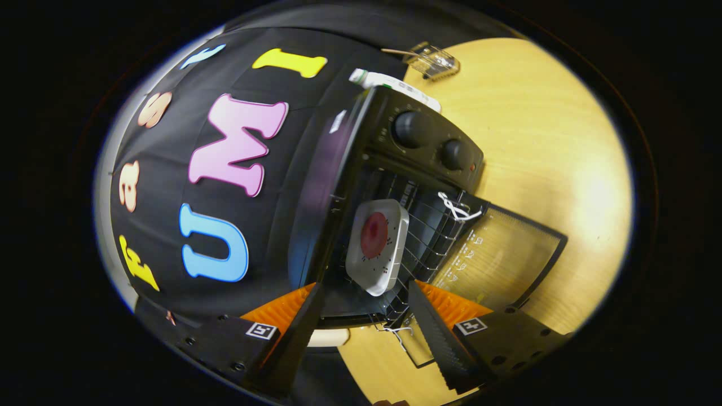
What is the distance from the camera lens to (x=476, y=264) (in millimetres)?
201

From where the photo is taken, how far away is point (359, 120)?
4.89 inches

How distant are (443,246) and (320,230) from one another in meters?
0.145

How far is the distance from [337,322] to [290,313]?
0.163m

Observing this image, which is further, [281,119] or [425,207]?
[281,119]

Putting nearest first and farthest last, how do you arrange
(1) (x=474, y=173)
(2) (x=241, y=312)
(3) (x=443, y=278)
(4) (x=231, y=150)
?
(1) (x=474, y=173) < (3) (x=443, y=278) < (4) (x=231, y=150) < (2) (x=241, y=312)

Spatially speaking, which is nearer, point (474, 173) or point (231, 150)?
point (474, 173)

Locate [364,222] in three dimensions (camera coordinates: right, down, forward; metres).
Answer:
(-0.002, 0.023, 0.310)

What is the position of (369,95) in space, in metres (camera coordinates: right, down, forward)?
(0.002, -0.104, 0.120)

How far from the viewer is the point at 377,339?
1.033 feet

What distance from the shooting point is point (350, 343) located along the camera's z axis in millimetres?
396

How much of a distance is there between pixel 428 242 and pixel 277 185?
1.653 feet

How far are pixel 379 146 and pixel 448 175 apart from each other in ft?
0.291

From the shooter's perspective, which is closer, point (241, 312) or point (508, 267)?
point (508, 267)

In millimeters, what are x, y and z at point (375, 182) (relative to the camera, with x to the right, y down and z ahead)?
(19, -66, 374)

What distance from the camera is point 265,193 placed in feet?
1.759

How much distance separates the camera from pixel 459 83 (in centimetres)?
25.7

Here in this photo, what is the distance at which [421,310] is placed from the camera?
0.339 ft

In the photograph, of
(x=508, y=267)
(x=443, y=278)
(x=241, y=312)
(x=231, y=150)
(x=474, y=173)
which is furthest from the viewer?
(x=241, y=312)

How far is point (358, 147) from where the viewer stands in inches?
5.22

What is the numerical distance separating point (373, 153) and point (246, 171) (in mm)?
539

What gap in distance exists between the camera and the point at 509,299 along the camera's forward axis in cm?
14.2

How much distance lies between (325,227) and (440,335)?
0.398 feet
